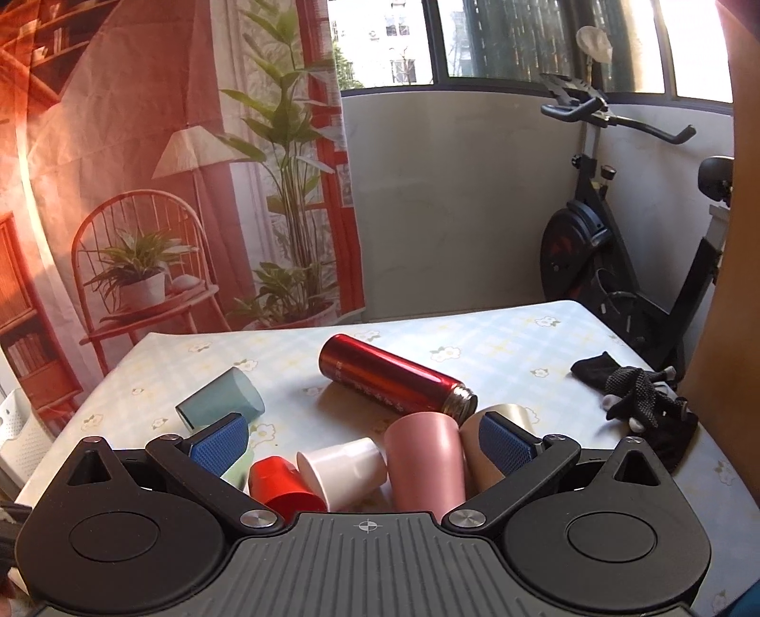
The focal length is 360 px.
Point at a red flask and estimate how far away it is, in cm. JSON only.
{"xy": [397, 382], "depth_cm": 38.6}
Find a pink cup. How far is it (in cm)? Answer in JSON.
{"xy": [423, 446], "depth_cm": 28.3}
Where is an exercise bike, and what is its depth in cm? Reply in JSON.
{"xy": [587, 266], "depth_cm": 101.1}
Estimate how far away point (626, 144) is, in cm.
93.0
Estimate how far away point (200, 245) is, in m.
0.909
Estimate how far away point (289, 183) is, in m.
0.987
